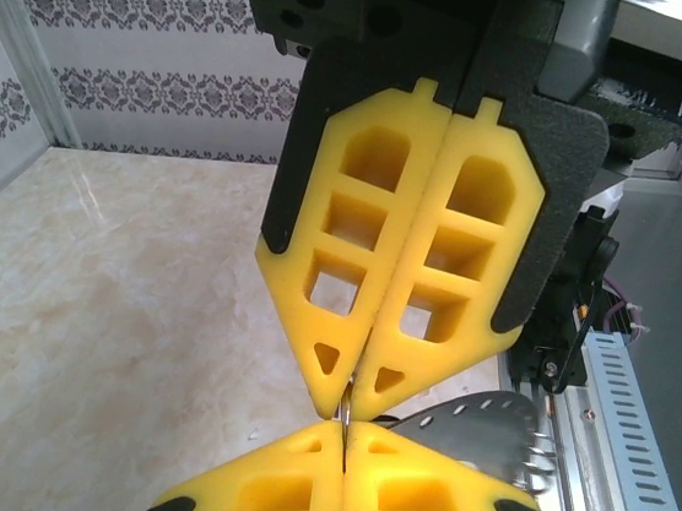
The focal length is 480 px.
In camera coordinates, the spot at pixel column 26, row 94 has a depth of 795 millimetres.
In camera coordinates, the spot at pixel column 588, row 161 has a depth of 82 millimetres.
In camera coordinates, the spot at pixel column 569, row 440 has a depth of 409 millimetres.
In camera coordinates, the spot at pixel column 467, row 103 has a depth of 82 millimetres.
In camera coordinates, the spot at pixel column 483, row 54 has a depth of 80 millimetres.
In camera coordinates, the spot at pixel column 261, row 189 has a depth of 705 millimetres.
From the viewpoint of this photo, the spot at pixel column 367, row 202 is 87 millimetres away.
